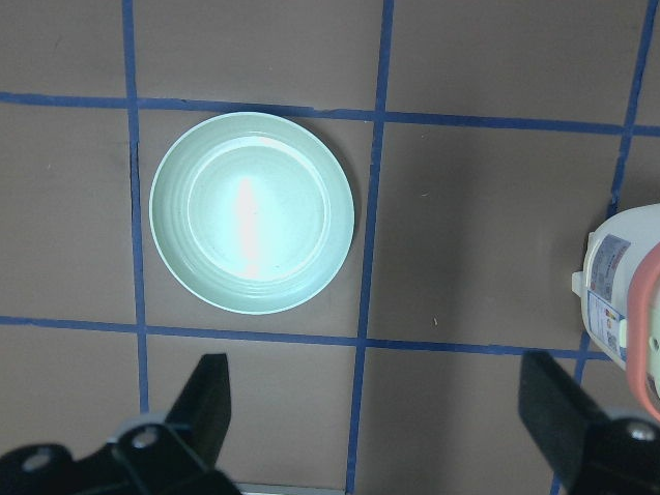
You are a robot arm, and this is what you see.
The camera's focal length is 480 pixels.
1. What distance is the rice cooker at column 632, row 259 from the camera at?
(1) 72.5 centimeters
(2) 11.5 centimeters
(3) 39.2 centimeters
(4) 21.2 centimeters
(3) 39.2 centimeters
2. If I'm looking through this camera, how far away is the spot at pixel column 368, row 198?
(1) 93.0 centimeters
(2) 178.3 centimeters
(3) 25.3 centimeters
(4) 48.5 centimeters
(4) 48.5 centimeters
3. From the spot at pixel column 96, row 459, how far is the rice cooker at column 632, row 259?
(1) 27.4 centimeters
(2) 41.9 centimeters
(2) 41.9 centimeters
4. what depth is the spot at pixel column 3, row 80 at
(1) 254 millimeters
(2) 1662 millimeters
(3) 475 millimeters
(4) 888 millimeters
(3) 475 millimeters
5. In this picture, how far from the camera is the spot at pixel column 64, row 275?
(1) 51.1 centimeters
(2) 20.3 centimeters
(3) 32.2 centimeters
(1) 51.1 centimeters
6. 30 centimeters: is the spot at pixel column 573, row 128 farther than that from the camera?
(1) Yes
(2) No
(1) Yes
